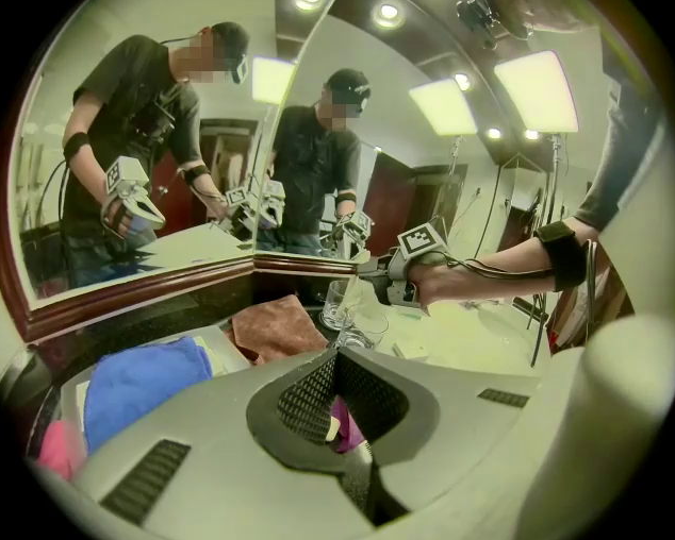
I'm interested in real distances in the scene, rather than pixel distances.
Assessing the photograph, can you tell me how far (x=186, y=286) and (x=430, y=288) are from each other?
0.382m

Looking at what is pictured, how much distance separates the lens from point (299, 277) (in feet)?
1.173

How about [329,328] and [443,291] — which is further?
[329,328]

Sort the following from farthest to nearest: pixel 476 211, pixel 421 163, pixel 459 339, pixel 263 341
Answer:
pixel 421 163 → pixel 476 211 → pixel 459 339 → pixel 263 341

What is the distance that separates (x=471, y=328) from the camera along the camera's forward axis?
0.484 meters

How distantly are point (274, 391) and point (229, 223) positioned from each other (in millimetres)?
267

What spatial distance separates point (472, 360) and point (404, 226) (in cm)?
207.1

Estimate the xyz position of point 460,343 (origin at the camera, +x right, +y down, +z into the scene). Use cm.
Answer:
(37.0, 22.3, 39.1)

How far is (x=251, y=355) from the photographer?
201 millimetres

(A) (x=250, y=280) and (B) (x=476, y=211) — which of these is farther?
(B) (x=476, y=211)

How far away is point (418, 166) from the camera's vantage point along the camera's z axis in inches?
73.48

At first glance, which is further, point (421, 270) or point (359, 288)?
point (359, 288)

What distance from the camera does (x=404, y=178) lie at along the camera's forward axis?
1.841m

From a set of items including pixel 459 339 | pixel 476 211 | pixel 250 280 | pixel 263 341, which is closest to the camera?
pixel 263 341

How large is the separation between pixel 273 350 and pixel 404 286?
0.245m

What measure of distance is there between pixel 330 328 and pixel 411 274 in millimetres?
209

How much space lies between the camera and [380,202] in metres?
1.864

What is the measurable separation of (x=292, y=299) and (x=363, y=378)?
0.291 m

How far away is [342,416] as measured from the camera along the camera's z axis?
160 millimetres

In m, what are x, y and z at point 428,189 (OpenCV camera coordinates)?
(1.199, -1.052, 1.811)

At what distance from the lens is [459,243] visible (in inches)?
54.37

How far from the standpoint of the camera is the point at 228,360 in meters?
0.174

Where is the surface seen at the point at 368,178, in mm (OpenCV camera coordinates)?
(380, -1106, 1746)
